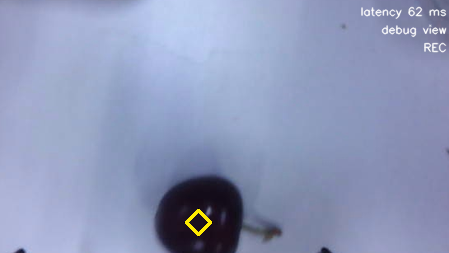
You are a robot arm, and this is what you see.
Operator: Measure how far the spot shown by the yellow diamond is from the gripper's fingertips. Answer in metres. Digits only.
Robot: 0.02
